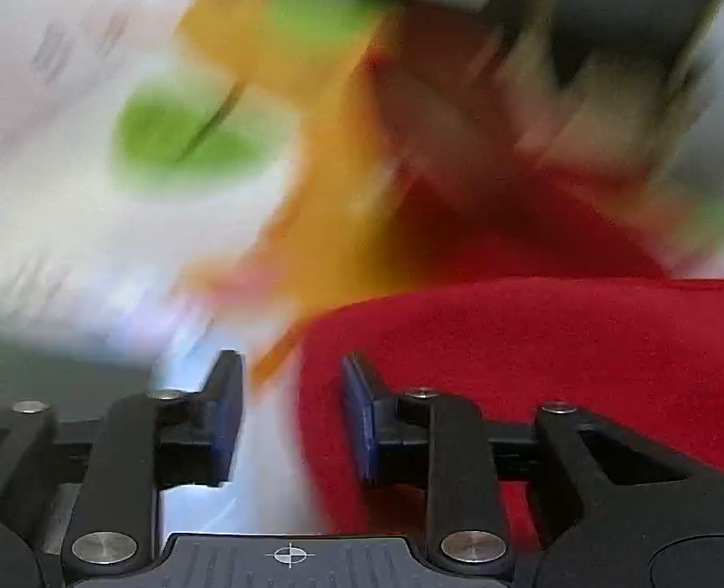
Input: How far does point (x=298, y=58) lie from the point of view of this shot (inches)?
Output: 25.3 inches
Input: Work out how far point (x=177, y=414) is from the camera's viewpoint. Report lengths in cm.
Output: 10.3 centimeters
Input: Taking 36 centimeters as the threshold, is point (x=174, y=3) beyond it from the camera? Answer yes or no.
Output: yes
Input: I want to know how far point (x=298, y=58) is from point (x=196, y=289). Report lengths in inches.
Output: 16.4 inches
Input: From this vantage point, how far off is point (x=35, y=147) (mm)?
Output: 378 millimeters
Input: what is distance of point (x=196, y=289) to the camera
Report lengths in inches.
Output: 12.3 inches
